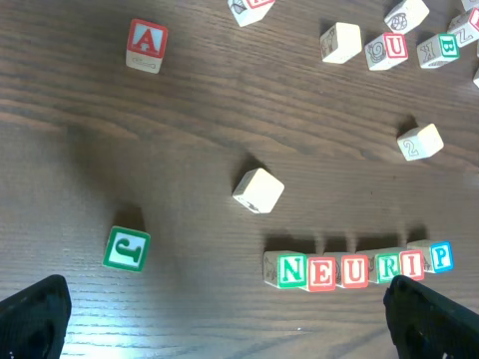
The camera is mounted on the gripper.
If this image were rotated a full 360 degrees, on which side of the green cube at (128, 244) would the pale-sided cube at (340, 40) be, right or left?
Right.

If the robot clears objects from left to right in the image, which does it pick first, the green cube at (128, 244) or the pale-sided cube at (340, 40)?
The green cube.

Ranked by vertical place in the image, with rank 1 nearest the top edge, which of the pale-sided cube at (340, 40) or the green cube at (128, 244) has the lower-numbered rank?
The pale-sided cube.

